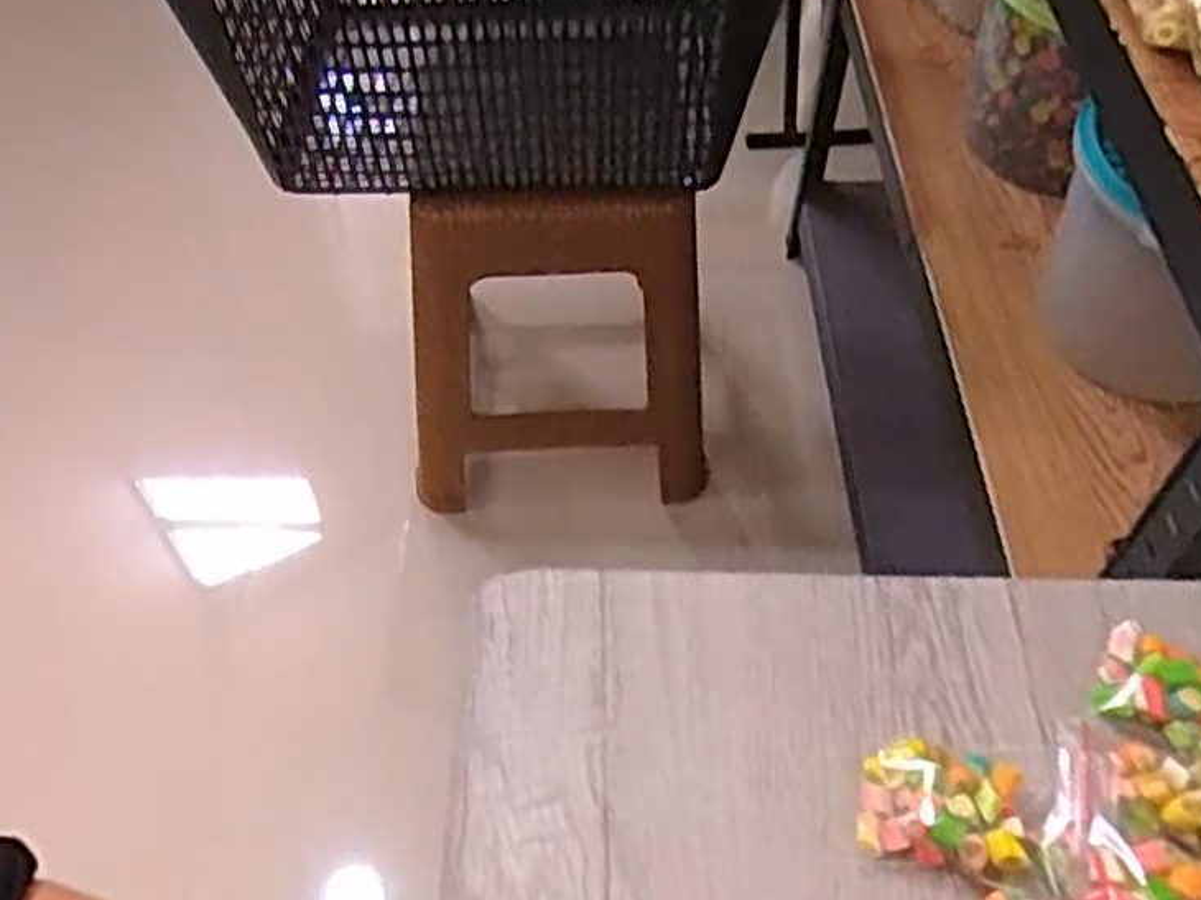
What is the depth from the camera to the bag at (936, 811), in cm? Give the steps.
Edges: (860, 798), (1035, 844)
Real size across the view ≈ 7.1 cm
Apparent size = √((1035 - 860)² + (844 - 798)²) = 181 px
Focal length ≈ 1120 px
Depth = focal length × real size / apparent size = 1120 × 7.1 / 181 = 43.9 cm
